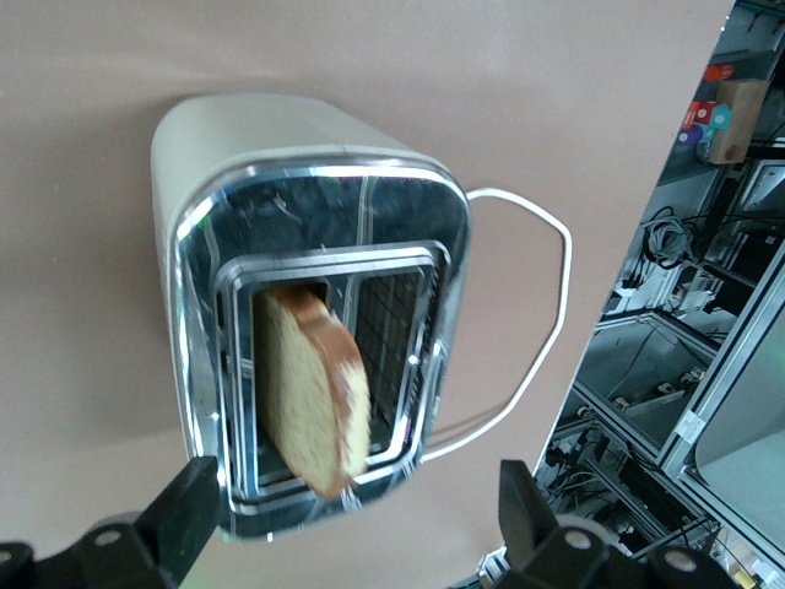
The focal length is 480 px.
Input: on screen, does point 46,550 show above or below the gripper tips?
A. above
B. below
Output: B. below
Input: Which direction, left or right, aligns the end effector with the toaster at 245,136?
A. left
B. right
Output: A. left
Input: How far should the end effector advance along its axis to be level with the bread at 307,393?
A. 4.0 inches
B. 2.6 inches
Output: B. 2.6 inches
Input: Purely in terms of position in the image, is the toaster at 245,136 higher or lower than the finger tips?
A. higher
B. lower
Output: A. higher
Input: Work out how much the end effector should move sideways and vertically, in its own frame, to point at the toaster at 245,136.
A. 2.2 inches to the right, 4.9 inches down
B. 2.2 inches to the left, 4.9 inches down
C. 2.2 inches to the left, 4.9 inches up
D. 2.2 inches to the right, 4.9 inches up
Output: C. 2.2 inches to the left, 4.9 inches up
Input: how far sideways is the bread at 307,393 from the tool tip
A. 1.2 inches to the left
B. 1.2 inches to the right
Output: A. 1.2 inches to the left
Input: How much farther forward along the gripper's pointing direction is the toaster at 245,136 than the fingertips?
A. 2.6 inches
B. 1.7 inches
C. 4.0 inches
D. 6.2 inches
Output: A. 2.6 inches
